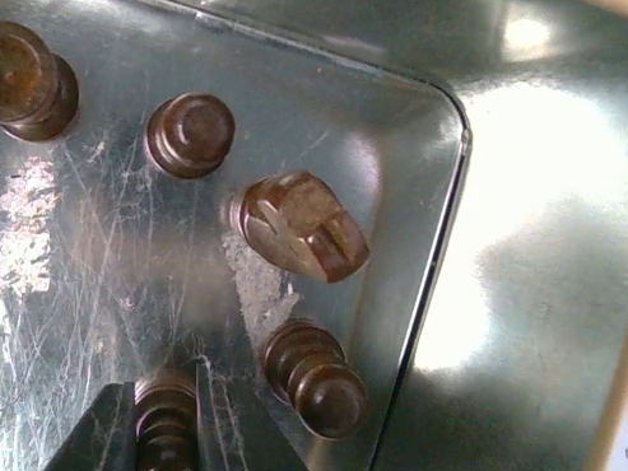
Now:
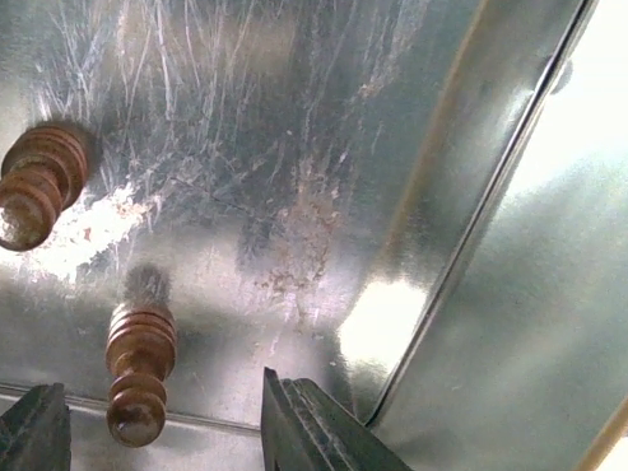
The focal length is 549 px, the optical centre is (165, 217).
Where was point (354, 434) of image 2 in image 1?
on the gripper
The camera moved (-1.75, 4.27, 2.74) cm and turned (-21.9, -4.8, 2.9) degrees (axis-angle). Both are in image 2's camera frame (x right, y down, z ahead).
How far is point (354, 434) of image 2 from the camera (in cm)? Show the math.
In image 1: it moves with the camera, so can't triangulate
Depth by eye ≈ 7.0 cm
